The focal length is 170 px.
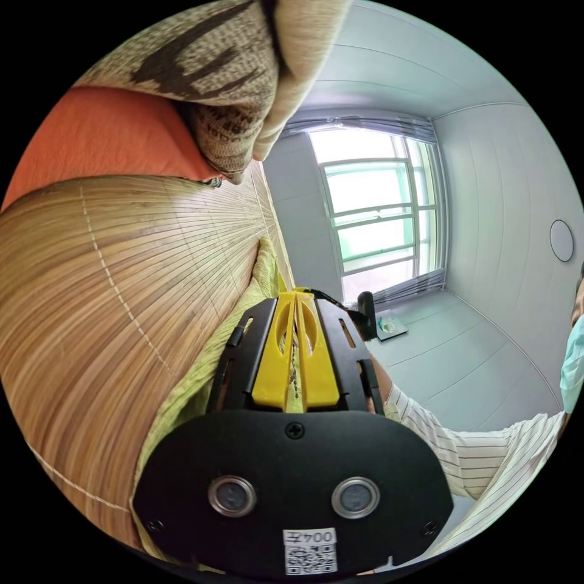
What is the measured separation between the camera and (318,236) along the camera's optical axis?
231.3 cm

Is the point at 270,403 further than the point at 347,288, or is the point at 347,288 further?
the point at 347,288

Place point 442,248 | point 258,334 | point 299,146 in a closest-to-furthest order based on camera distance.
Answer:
1. point 258,334
2. point 299,146
3. point 442,248

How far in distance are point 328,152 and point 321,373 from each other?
2732mm

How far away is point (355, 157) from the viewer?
1.885 m

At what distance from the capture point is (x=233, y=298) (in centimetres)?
22.4

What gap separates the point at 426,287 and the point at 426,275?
24.1 centimetres

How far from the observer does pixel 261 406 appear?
0.061m

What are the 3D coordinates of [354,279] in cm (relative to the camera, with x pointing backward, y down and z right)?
(-274.0, -29.8, 100.7)

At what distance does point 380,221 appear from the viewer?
2323 millimetres

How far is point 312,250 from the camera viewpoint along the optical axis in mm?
2384

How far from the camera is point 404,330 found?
2.263m

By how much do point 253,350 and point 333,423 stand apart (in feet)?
0.159

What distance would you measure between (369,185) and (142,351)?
2.907 m

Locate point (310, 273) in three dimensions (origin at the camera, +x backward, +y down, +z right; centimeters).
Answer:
(-251.9, -35.6, 25.3)

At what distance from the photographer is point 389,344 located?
2.194m

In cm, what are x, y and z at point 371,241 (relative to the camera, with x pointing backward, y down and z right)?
(-248.1, -87.9, 124.0)

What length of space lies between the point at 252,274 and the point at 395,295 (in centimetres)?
302.7

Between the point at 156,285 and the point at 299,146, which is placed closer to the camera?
the point at 156,285

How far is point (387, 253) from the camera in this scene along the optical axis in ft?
8.478

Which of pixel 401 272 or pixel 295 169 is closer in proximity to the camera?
pixel 295 169

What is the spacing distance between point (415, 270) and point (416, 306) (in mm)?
682

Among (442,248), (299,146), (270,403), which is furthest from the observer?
(442,248)
